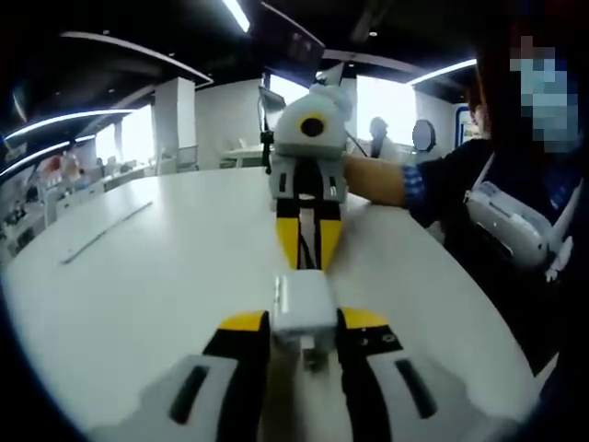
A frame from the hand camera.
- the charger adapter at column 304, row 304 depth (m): 0.102
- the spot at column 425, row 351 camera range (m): 0.088
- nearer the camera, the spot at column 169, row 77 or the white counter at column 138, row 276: white counter at column 138, row 276
